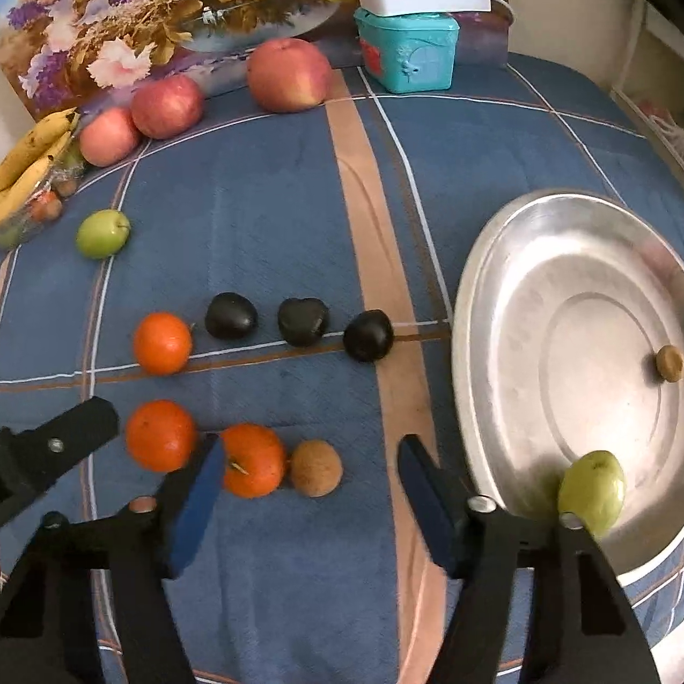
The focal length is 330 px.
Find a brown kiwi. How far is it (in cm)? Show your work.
Pixel: (315, 468)
Edge pixels: (288, 468), (343, 468)
Size in pixels = 343 - 288 = 55 px
Actual size ≈ 2.4 cm
Distance from the camera = focal length × actual size / size in pixels = 330 × 2.4 / 55 = 14.4 cm
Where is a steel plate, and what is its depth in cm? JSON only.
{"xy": [497, 286], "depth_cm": 14.9}
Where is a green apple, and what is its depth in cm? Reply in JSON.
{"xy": [102, 234], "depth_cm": 20.1}
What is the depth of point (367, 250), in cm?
17.8
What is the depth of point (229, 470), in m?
0.137
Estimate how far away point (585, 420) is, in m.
0.133
